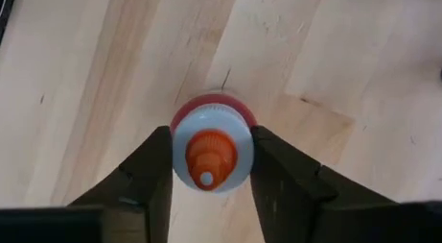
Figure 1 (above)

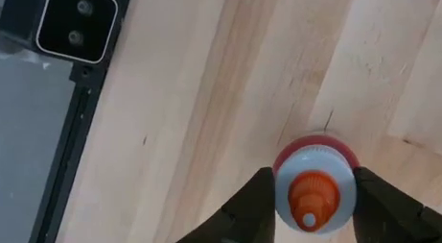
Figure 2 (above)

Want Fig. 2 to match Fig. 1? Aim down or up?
down
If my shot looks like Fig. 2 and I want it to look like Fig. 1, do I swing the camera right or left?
right
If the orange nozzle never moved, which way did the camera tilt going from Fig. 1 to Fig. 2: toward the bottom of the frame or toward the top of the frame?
toward the top of the frame
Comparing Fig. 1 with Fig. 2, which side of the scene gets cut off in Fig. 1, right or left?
left
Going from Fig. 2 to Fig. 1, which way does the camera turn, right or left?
right
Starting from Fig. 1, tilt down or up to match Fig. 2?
up
